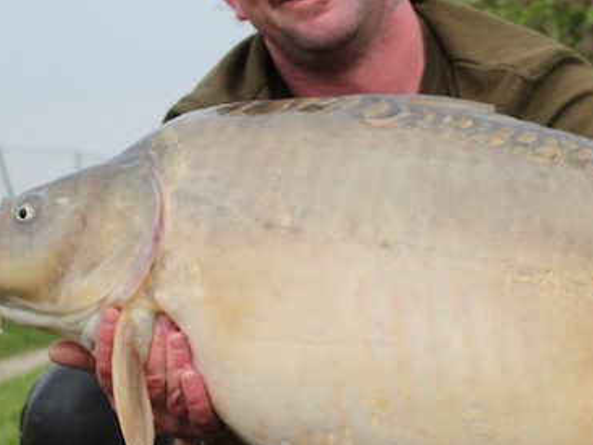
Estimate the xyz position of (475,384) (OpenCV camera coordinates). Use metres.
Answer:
(0.16, 0.14, 1.41)

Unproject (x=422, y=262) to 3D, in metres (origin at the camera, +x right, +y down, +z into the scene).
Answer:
(0.11, 0.04, 1.43)

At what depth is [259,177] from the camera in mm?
1485

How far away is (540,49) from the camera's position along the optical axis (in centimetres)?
207

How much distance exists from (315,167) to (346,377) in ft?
0.67

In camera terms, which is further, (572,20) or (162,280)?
(572,20)

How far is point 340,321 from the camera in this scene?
1.42m

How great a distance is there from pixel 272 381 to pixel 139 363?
138 mm

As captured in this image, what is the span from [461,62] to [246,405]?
78 cm

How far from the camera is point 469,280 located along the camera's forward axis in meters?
1.43

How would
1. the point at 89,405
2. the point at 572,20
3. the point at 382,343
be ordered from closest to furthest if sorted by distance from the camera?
the point at 382,343 → the point at 89,405 → the point at 572,20

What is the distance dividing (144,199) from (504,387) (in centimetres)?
38

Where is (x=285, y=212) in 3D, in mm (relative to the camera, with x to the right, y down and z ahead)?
(-10, -9, 1461)

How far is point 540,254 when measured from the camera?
4.72 feet

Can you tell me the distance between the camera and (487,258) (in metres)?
1.44

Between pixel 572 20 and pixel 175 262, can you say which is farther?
pixel 572 20

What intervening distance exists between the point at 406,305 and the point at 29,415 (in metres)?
0.62

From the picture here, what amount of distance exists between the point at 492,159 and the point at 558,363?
203mm

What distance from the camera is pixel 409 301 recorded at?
141 centimetres

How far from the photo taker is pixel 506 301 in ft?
4.67

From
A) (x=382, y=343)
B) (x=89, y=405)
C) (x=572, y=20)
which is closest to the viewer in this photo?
(x=382, y=343)

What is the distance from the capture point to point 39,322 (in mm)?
1567

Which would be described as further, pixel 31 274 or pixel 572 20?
pixel 572 20
